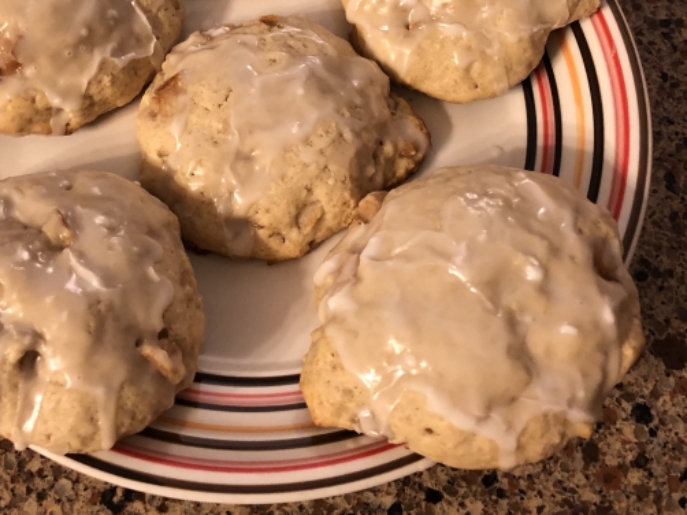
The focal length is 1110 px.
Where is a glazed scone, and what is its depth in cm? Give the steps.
Position in the image: (474, 319)
Edge pixels: (301, 377), (624, 267)
Apparent span = sqrt((624 - 301)^2 + (377 - 267)^2) = 341 px
Physical span ≈ 9.0 cm
Depth = focal length * physical span / apparent span = 1110 * 9.0 / 341 = 29.3 cm
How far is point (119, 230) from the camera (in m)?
0.31
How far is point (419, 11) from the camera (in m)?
0.35
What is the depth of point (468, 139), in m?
0.36
